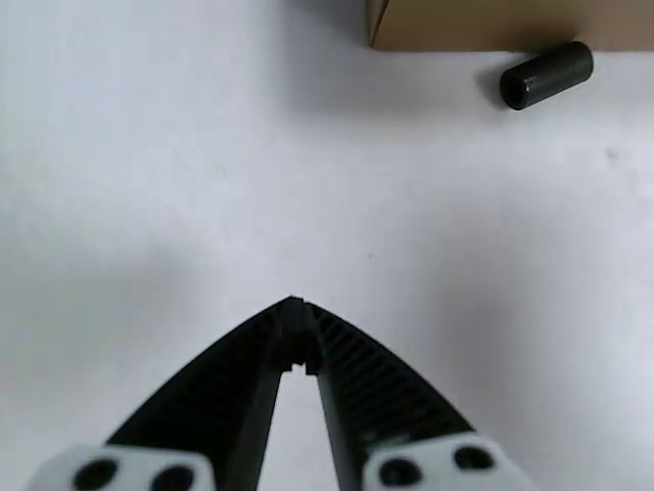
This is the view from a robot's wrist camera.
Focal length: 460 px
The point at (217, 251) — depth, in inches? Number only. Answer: 7.3
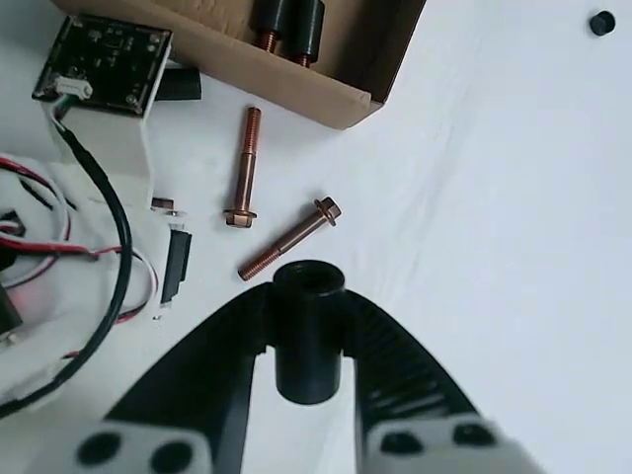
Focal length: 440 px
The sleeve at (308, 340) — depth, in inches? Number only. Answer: 4.9
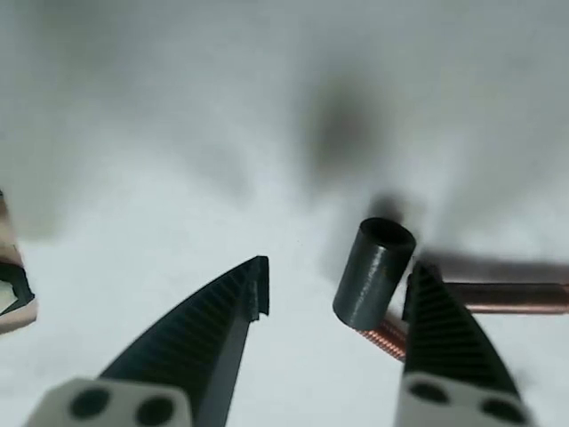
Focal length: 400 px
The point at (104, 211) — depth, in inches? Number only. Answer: 5.9
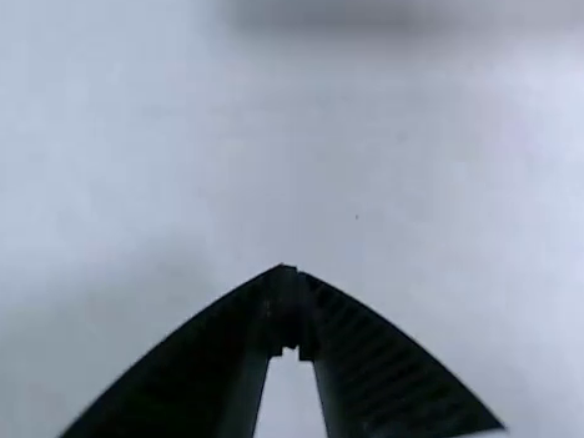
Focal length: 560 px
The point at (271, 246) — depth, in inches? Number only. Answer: 6.6
